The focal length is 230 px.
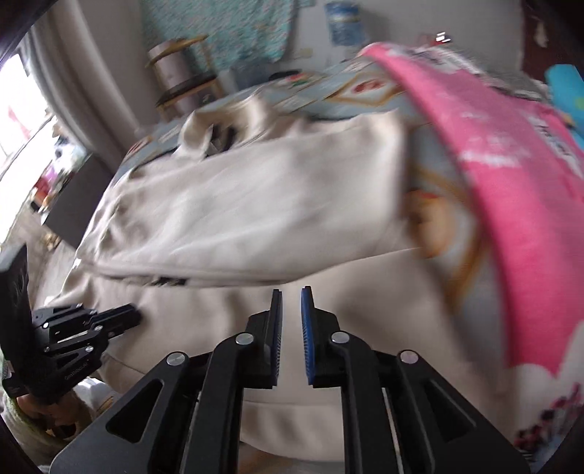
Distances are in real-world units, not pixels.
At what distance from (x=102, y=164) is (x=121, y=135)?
0.355m

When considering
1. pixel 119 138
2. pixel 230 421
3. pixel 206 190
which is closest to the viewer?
pixel 230 421

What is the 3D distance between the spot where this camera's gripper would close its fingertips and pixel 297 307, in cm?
2.2

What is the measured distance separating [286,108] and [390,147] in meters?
0.240

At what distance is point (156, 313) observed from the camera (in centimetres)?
17.5

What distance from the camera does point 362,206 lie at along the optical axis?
173 millimetres

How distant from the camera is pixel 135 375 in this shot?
0.137m

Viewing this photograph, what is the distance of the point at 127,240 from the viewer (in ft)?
0.783

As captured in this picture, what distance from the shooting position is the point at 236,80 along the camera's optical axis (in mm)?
1372

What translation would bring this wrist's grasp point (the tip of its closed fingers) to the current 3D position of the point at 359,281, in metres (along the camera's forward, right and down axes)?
(0.009, 0.044, -0.011)

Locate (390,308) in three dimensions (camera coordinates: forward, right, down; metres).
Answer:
(0.126, 0.063, 0.041)

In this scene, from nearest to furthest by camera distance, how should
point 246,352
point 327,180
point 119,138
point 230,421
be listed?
point 230,421, point 246,352, point 327,180, point 119,138

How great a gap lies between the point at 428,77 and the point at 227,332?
530 mm

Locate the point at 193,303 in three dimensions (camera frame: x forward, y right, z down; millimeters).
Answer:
(178, -83, 54)

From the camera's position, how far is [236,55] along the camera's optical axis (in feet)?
4.232

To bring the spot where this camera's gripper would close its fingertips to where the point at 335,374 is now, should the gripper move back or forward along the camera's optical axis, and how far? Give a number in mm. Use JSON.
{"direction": "back", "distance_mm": 65}

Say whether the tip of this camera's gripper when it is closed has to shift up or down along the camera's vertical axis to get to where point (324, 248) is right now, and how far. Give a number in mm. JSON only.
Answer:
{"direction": "up", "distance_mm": 32}

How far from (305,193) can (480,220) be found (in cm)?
17.2

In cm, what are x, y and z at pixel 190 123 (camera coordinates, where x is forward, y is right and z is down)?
(31.7, -16.7, -20.1)

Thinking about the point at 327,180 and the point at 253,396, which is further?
the point at 327,180

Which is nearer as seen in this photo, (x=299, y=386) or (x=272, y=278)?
(x=299, y=386)

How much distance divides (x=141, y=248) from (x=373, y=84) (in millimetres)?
443

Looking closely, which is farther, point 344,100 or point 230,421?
point 344,100

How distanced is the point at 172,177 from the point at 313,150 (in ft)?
0.645

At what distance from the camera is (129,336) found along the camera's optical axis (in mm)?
161

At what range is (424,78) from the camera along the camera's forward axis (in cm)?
29.2

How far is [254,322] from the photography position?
0.092 m
